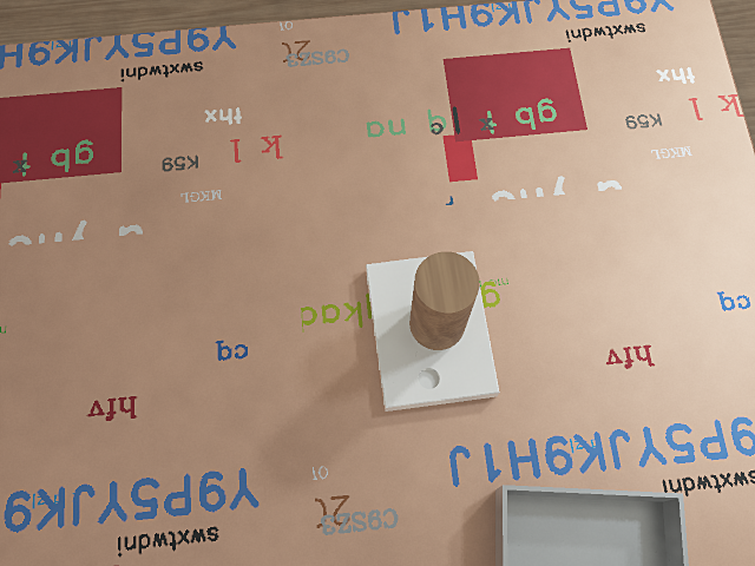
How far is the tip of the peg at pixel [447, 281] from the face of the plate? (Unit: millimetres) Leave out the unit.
59
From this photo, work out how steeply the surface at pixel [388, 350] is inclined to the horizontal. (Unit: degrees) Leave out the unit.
0
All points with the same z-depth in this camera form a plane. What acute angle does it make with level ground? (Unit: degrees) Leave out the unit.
20
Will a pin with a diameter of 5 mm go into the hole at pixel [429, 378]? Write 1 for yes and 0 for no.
1
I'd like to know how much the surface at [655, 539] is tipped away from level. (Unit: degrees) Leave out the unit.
0
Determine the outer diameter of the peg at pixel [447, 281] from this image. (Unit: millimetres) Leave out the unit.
27
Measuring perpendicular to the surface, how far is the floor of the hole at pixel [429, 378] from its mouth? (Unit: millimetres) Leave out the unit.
3
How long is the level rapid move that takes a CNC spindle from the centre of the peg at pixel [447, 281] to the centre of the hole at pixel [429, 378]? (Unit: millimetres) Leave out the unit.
27
